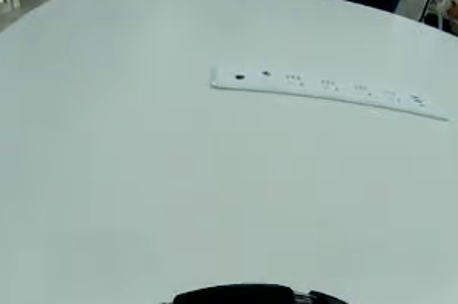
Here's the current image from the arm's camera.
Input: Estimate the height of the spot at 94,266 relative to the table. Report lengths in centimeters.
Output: Approx. 0.0 cm.
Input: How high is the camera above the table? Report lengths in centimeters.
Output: Approx. 16.6 cm.
